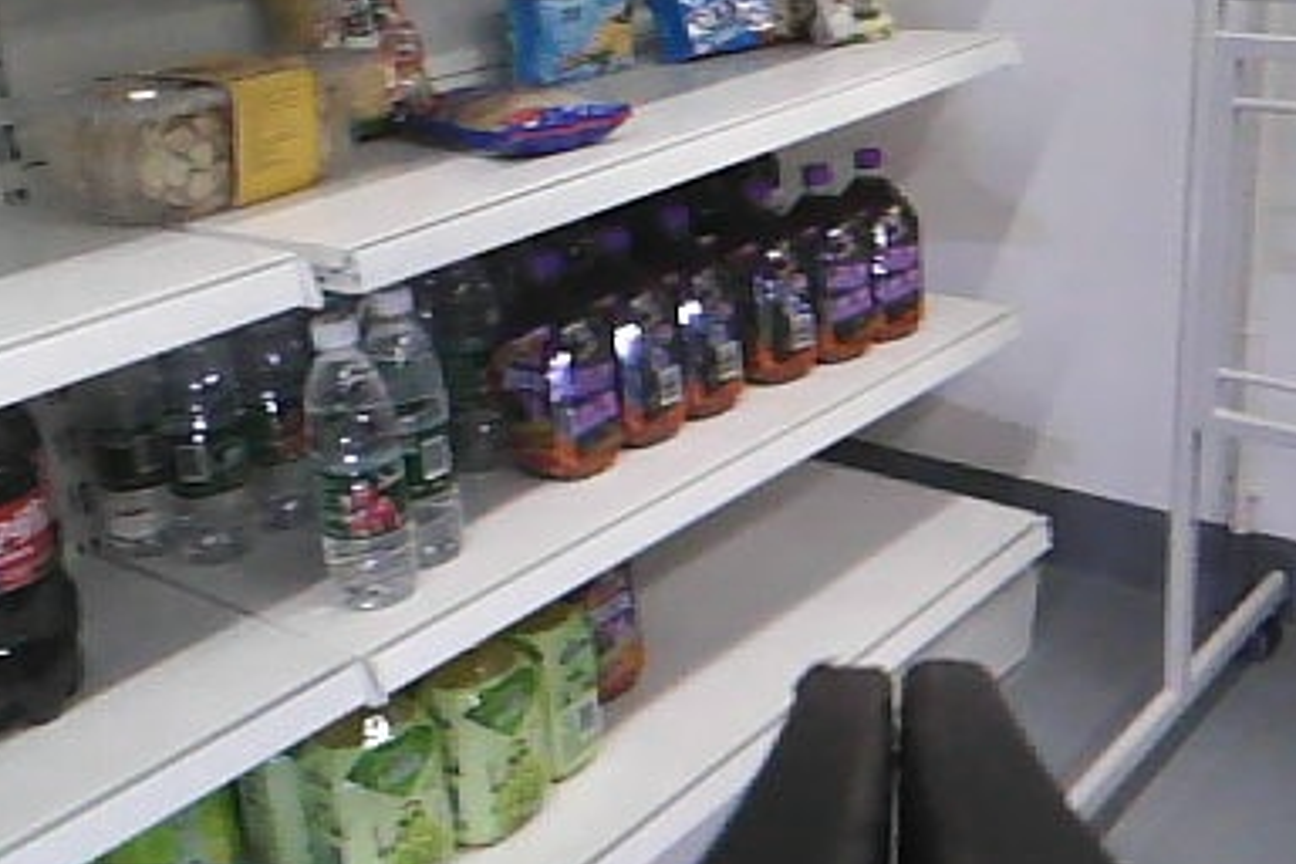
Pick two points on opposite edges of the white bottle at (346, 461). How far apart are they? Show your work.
Physical span ≈ 6.2 cm
Opposite edges: (313, 466), (403, 453)
Span in the image = √((403 − 313)² + (466 − 453)²) = 91 px
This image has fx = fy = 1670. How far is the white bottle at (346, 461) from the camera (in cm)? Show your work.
Distance = focal length × physical span ÷ span in the image = 1670 × 6.2 ÷ 91 = 113.8 cm
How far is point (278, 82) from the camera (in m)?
1.187
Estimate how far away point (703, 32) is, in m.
1.683
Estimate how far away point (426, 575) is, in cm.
129.3
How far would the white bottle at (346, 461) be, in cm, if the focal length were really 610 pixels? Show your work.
Distance = focal length × physical span ÷ span in the image = 610 × 6.2 ÷ 91 = 41.6 cm
